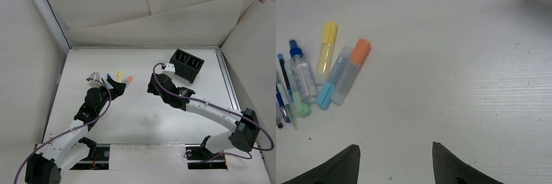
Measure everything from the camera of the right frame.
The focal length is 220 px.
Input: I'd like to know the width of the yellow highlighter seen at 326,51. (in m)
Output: 0.024
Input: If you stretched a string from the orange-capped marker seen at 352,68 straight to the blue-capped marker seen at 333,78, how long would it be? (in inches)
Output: 1.5
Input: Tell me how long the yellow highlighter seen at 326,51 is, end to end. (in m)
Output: 0.116
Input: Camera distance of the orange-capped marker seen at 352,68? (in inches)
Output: 15.3
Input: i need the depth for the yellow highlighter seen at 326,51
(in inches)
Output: 15.7
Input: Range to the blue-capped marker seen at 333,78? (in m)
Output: 0.385
